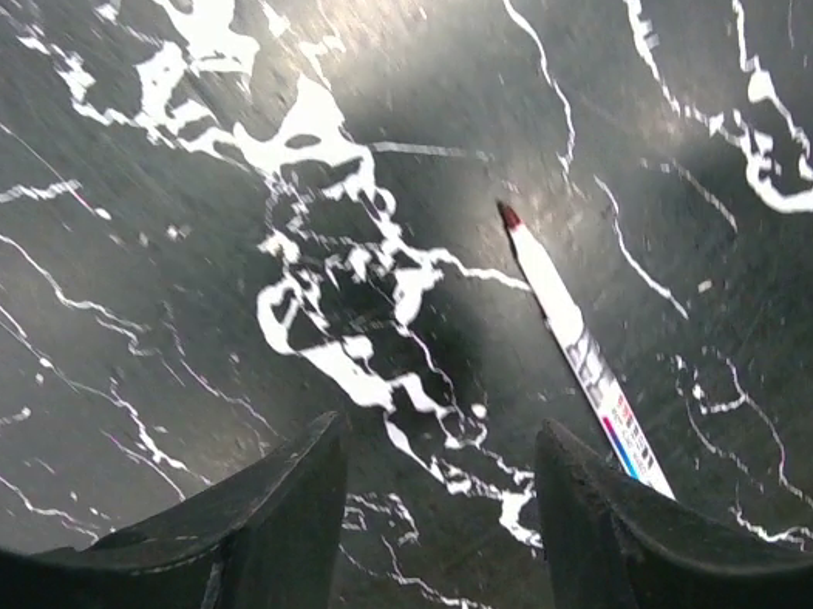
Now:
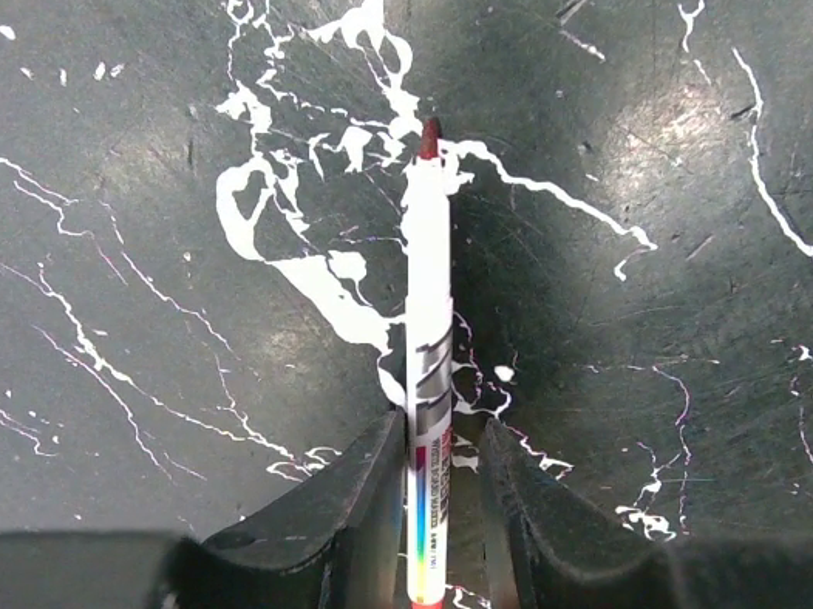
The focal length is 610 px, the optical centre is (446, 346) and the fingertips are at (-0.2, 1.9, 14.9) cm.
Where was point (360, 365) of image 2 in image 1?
[372, 422]
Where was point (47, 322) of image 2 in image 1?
[114, 427]
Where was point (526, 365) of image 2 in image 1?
[494, 402]
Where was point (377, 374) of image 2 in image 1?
[385, 427]
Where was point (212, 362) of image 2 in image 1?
[254, 439]
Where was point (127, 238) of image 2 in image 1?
[187, 351]
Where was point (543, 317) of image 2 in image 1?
[501, 364]
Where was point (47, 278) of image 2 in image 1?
[118, 392]
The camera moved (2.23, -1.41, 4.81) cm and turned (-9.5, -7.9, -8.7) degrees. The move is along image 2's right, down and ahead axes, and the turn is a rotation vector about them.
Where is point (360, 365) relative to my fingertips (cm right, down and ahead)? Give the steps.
Same point in image 1: (372, 422)
Lens distortion: small
Corrected for the turn = (372, 422) rotated by (9.5, 7.9, 8.7) degrees = (454, 315)
Disparity in x = 454 − 360 = 94 px
Pixels from centre = 454 − 446 = 8 px
Depth = (focal length × move right − pixels from centre × move ahead) ÷ disparity = (610 × 2.23 − 8 × 4.81) ÷ 94 = (1360.3 − 38.48) ÷ 94 = 1321.82 ÷ 94 = 14.1 cm
Right of the camera = (x − centre x) × depth ÷ focal length = (360 − 446) × 14.1 ÷ 610 = -2.0 cm
Down from the camera = (y − centre y) × depth ÷ focal length = (365 − 346) × 14.1 ÷ 610 = 0.4 cm
From the fingertips = (right, down, depth) − fingertips = (-2.0, 0.4, 14.1) − (-0.2, 1.9, 14.9) = (-1.8, -1.5, -0.8) cm
If I closed now, would that point be between the fingertips? maybe
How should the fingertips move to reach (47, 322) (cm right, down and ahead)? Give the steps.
Same point in image 1: (114, 427)
Lens distortion: small
Corrected for the turn = (114, 427) rotated by (9.5, 7.9, 8.7) degrees = (216, 282)
Disparity in x = 216 − 47 = 169 px
Pixels from centre = 216 − 446 = -230 px
Depth = (focal length × move right − pixels from centre × move ahead) ÷ disparity = (610 × 2.23 − (-230) × 4.81) ÷ 169 = (1360.3 − (-1106.3)) ÷ 169 = 2466.6 ÷ 169 = 14.6 cm
Right of the camera ≈ -9.7 cm
Down from the camera ≈ -0.6 cm
From the fingertips = (right, down, depth) − fingertips = (-9.7, -0.6, 14.6) − (-0.2, 1.9, 14.9) = (-9.5, -2.5, -0.3) cm
If I closed now, would that point be between the fingertips? no
